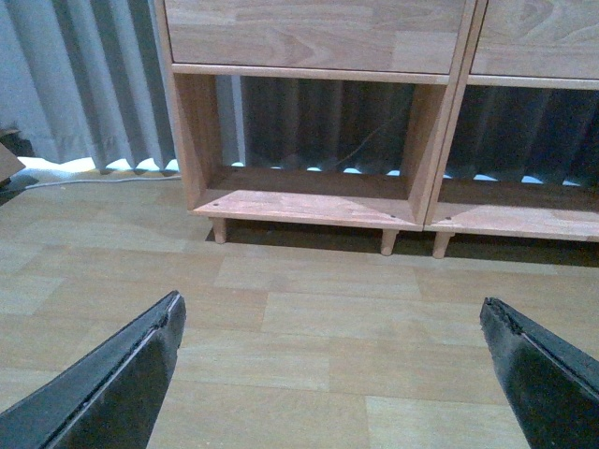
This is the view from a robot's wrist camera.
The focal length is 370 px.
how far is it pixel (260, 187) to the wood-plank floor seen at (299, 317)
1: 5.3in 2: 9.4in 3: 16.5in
3
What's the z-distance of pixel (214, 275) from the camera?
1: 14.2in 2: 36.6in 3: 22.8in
2
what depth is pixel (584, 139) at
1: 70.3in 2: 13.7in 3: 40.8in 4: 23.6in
3
